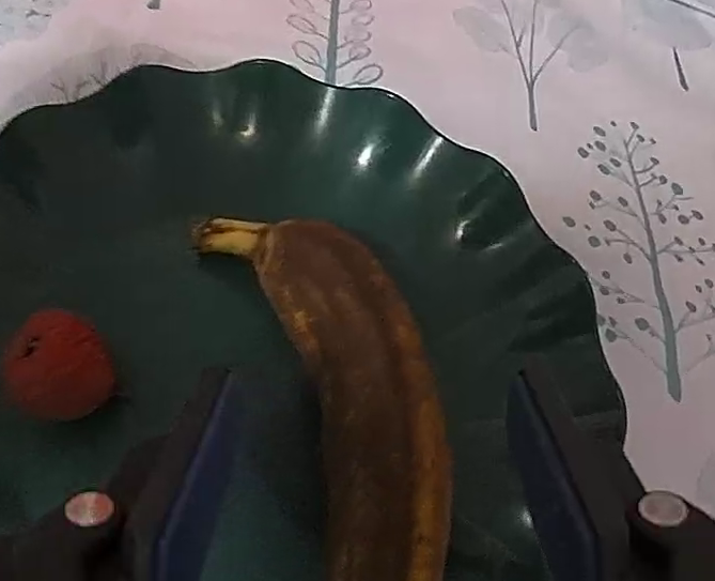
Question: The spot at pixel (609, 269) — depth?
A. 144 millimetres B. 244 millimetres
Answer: B. 244 millimetres

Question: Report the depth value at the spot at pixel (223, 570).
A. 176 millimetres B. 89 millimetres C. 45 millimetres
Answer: A. 176 millimetres

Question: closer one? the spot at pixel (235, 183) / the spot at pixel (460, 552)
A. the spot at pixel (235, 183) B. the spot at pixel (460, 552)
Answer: B. the spot at pixel (460, 552)

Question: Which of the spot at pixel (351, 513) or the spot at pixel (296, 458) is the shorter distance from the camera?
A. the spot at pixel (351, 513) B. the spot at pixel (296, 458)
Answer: A. the spot at pixel (351, 513)

